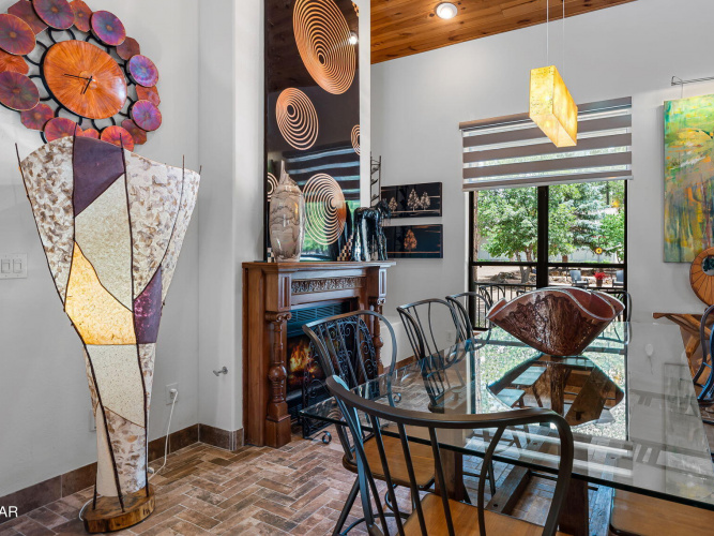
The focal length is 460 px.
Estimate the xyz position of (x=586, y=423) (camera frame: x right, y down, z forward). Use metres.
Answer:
(0.63, 0.43, 1.21)

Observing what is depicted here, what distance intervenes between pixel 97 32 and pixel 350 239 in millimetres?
1908

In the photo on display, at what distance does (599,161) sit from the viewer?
12.2 feet

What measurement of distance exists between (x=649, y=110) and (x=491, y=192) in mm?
1446

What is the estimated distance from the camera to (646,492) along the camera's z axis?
0.91m

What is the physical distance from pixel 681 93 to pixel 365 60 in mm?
2520

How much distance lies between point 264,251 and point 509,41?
3.05m

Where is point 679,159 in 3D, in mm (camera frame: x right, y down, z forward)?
(2480, -836, 3332)

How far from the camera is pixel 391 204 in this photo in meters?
4.85

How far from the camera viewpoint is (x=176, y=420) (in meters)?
2.81

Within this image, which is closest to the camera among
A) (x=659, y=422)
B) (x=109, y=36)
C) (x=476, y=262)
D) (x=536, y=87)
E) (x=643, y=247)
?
(x=659, y=422)

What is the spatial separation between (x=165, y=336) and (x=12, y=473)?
886 mm

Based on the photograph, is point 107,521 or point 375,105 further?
point 375,105

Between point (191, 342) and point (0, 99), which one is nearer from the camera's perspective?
point (0, 99)

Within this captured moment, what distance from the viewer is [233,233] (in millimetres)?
2772

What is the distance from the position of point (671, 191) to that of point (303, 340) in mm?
3011

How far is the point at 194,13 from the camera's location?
291cm

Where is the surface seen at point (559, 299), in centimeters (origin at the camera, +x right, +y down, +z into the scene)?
(80, 12, 174)

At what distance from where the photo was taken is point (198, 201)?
2938 millimetres

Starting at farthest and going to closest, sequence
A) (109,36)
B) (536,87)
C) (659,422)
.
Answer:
(109,36)
(536,87)
(659,422)

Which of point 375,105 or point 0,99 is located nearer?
point 0,99

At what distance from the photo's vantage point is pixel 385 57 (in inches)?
192

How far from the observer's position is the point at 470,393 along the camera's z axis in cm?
152
